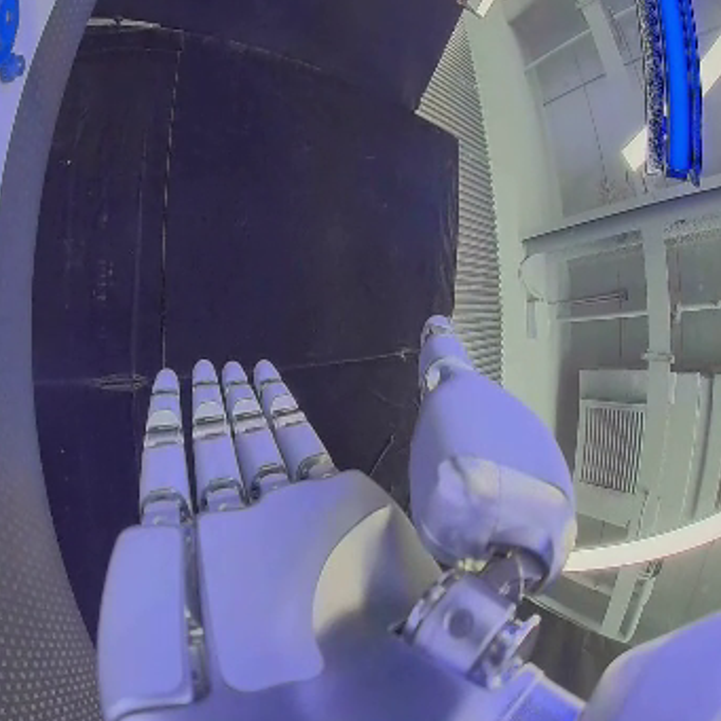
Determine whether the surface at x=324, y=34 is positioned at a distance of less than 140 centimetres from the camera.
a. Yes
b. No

a

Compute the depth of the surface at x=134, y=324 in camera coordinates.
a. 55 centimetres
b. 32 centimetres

a

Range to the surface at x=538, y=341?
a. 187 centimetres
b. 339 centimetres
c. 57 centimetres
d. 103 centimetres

a

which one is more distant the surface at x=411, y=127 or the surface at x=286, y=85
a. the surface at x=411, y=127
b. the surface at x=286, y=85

a

